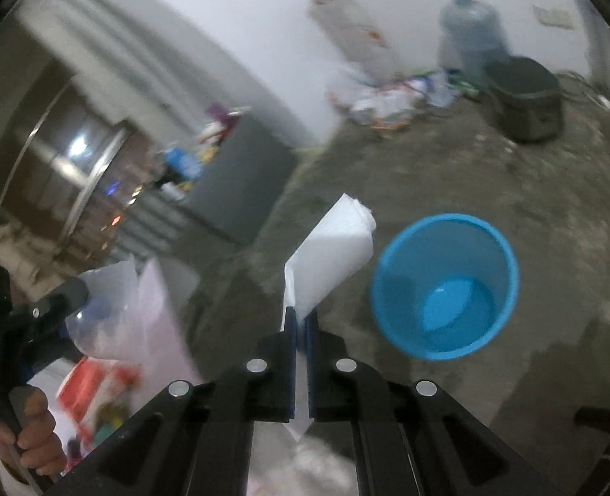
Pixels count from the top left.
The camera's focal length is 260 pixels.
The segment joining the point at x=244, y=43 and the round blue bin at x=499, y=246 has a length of 47.4 inches.
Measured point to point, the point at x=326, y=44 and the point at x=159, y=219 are 79.3 inches apart.
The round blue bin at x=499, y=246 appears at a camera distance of 12.4 inches.
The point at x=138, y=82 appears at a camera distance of 35.5 inches.
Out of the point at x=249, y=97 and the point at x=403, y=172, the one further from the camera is the point at x=249, y=97.
